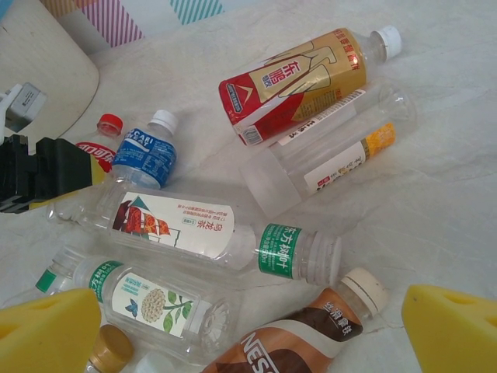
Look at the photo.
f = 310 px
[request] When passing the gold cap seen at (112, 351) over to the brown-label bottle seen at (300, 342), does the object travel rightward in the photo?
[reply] yes
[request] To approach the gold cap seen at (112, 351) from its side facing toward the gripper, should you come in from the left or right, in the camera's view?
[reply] right
